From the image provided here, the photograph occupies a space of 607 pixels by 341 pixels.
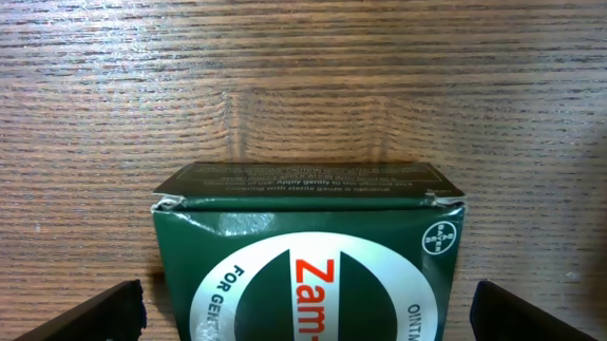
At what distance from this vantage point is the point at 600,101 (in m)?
0.09

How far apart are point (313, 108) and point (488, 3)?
0.157 ft

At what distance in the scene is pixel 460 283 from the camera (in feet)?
0.34

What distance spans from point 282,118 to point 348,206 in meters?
0.03

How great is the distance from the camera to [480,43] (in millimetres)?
83

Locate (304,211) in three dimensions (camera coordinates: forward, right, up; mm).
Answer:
(67, 0, -8)

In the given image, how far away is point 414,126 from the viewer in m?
0.09

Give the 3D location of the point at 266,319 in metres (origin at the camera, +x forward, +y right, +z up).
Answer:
(0.076, -0.008, -0.033)

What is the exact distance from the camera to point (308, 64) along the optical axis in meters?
0.09

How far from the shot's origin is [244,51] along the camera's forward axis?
0.277ft

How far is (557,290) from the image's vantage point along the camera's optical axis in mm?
105

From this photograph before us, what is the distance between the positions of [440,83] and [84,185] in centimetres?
10.0

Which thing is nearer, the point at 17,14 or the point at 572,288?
the point at 17,14

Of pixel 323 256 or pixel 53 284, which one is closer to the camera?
pixel 323 256

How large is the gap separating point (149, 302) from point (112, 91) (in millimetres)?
65

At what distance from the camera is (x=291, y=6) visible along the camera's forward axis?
0.08m

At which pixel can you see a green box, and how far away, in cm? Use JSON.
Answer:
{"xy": [309, 271], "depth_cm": 7.1}
